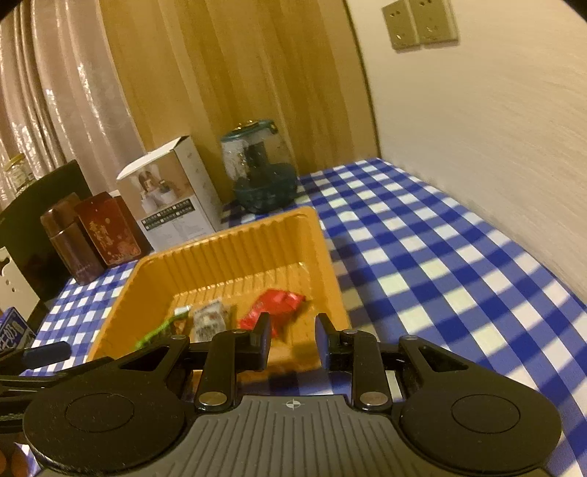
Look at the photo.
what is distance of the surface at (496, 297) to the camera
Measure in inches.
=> 8.7 in
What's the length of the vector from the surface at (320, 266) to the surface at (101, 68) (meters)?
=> 1.567 m
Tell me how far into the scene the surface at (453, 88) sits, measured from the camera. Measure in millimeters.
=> 278 mm
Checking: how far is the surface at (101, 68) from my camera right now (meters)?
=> 0.915 m
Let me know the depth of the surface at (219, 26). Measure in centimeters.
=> 38.9 cm
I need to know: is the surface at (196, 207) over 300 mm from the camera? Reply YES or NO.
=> YES
